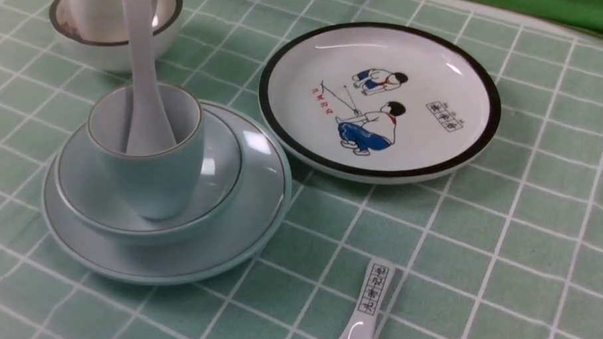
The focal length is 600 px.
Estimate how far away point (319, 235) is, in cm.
43.6
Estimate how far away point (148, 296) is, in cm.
40.8
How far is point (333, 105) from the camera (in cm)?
51.1
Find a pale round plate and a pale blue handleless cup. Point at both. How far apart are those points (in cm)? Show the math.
Pale round plate: at (380, 100), depth ≈ 51.3 cm
Pale blue handleless cup: at (153, 178), depth ≈ 38.0 cm
Offset in the image plane ≈ 19.3 cm
Depth offset = 51.3 - 38.0 = 13.3 cm
Total distance = √(offset in the image plane² + depth offset²) = √(19.3² + 13.3²) = 23.4 cm
